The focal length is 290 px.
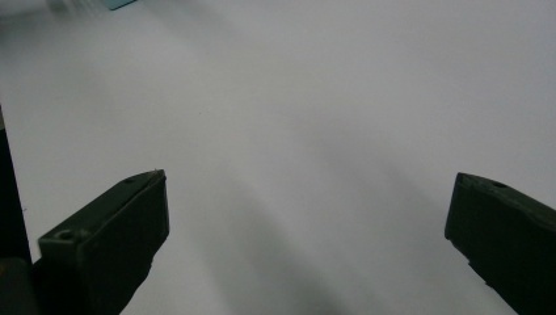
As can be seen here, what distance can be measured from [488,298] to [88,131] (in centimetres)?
27.2

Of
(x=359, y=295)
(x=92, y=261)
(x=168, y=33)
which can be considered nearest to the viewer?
(x=92, y=261)

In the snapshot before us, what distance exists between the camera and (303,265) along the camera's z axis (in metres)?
0.144

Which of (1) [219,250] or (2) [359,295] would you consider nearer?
(2) [359,295]

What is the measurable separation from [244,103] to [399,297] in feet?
0.518

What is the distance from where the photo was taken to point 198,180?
0.182 meters

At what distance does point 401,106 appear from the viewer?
19.4 centimetres

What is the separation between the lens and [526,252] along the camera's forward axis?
0.211 ft

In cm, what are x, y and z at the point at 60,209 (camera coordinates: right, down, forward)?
(-14.0, 3.4, 18.3)

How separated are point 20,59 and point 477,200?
40.5 cm

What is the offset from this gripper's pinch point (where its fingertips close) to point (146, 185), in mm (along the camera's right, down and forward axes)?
(-45, 1, -34)

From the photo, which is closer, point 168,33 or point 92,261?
point 92,261

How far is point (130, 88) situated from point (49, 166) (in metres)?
0.086

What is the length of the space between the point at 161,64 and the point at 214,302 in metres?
0.208

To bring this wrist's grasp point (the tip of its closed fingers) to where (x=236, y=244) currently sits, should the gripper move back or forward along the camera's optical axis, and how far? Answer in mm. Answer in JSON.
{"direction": "forward", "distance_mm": 43}

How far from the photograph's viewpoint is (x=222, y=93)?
22.4 cm

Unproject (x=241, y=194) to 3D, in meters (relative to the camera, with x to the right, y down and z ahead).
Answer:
(-0.021, 0.023, 0.172)

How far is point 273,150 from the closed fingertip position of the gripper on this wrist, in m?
0.077

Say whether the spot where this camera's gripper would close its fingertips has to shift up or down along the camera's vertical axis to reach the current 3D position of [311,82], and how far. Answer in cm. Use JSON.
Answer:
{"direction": "up", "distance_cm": 6.4}

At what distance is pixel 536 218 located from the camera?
63 mm

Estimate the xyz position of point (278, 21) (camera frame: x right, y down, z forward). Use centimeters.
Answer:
(0.1, -13.0, 27.1)

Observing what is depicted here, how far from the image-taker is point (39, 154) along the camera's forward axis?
0.214 metres

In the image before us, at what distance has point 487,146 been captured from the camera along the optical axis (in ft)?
0.554

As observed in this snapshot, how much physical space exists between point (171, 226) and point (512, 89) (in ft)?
0.778

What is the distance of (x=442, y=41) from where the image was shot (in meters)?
0.227

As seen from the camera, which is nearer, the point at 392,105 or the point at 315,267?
the point at 315,267

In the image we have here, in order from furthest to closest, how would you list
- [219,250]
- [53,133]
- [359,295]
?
[53,133], [219,250], [359,295]
